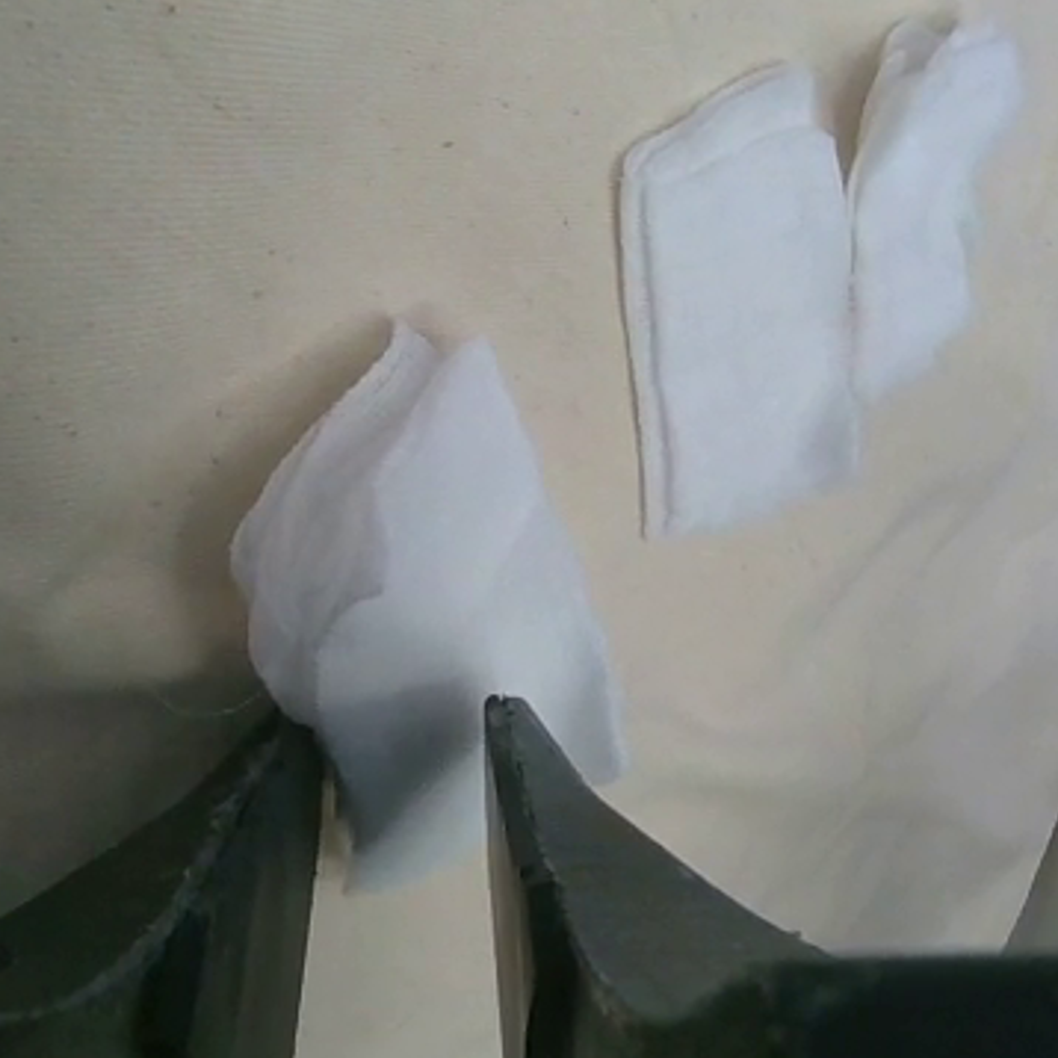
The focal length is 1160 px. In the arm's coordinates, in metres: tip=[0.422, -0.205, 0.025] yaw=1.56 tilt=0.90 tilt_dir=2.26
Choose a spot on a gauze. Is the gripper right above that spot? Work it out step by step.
Gauze: at (421, 557)
Where the gripper would land: (404, 711)
Offset right in the image ≈ -0.003 m
Offset up in the image ≈ 0.024 m
Image right, in the arm's axes = (cos(yaw), sin(yaw)) = (cos(1.56), sin(1.56)) = (0.011, 1.000)
Image up, in the arm's axes = (-sin(yaw), cos(yaw)) = (-1.000, 0.011)
Move = offset right × image right + offset up × image up = -0.003 × (0.011, 1.000) + 0.024 × (-1.000, 0.011) = (-0.024, -0.003) m
Goal = tip + move = (0.422, -0.205) + (-0.024, -0.003) = (0.398, -0.208) m
Length of the move = √((-0.024)² + (-0.003)²) = 0.024 m
Lined up (within 0.02 m)? 0.024 ≥ 0.02, so no
